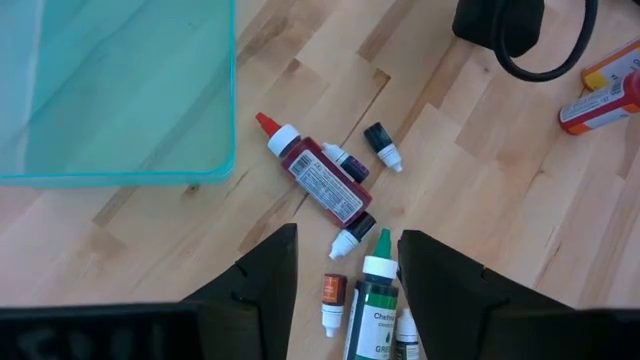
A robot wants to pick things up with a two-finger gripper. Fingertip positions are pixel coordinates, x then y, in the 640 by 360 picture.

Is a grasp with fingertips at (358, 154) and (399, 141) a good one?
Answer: Yes

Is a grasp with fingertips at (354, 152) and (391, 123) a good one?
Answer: Yes

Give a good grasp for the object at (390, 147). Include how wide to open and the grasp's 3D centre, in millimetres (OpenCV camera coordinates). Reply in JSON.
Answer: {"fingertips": [[365, 160], [398, 142]], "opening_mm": 38, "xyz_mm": [55, -30, 303]}

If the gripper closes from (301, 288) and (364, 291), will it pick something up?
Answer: Yes

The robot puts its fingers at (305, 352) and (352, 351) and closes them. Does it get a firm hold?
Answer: No

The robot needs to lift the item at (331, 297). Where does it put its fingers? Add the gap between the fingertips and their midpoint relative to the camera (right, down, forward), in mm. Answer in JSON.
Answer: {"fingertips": [[309, 302], [354, 304]], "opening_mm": 38, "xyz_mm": [8, 100, 269]}

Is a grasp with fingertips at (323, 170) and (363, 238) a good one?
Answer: No

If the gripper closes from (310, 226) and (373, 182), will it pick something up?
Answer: Yes

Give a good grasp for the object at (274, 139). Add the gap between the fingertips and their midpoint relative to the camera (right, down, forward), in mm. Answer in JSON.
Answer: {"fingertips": [[284, 194], [343, 161]], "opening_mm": 60, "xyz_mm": [-7, -5, 284]}

